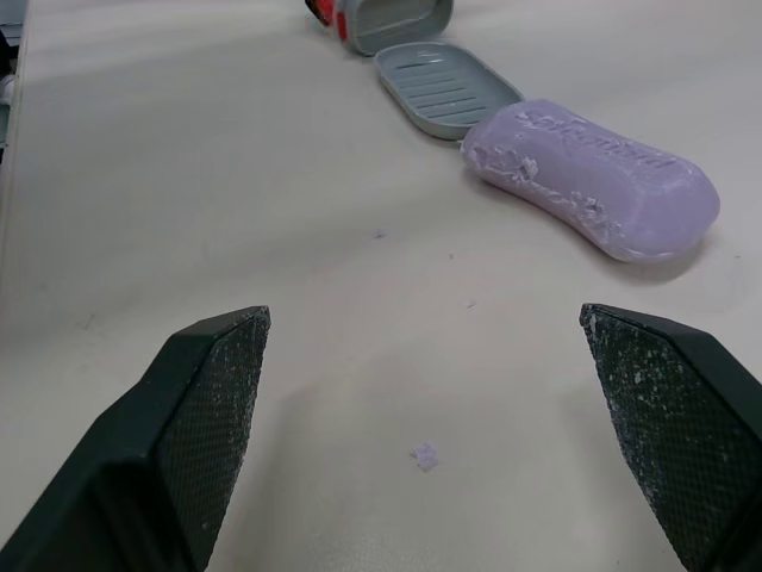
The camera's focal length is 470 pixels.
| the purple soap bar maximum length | 8.7 centimetres |
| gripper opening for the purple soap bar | 3.6 centimetres |
